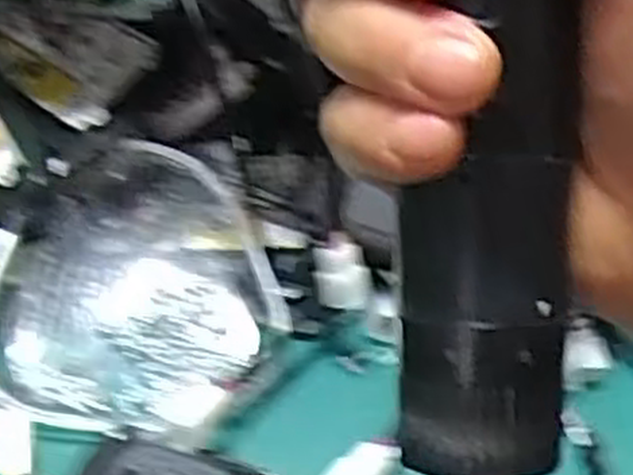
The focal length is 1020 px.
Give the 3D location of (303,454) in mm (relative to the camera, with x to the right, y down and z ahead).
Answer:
(-6, 96, 450)

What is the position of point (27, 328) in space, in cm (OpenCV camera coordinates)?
(-13.8, 4.4, 48.6)

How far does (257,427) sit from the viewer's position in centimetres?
46.8

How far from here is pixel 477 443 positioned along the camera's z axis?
19.1 centimetres

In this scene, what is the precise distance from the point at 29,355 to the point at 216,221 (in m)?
0.121

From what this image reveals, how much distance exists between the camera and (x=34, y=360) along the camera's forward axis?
47.4cm

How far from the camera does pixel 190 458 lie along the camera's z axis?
426mm

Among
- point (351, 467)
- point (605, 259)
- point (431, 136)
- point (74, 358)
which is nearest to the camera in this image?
point (431, 136)

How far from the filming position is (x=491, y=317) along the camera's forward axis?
0.189 metres

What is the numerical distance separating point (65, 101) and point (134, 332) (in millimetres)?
125

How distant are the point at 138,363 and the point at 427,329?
317mm

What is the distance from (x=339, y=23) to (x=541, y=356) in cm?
7.3

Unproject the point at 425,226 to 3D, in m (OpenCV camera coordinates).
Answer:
(0.021, -0.002, 0.192)

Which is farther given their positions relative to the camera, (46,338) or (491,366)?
(46,338)

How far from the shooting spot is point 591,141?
0.201 meters

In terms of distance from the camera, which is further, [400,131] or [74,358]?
[74,358]

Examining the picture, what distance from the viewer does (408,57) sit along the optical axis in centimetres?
18.2

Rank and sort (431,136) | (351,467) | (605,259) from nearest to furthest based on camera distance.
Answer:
(431,136)
(605,259)
(351,467)

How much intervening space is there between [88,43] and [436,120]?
1.292ft

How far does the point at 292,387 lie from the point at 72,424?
0.105 m

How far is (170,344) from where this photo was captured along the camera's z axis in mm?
497

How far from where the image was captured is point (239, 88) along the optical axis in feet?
1.812

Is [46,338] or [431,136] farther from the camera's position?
[46,338]
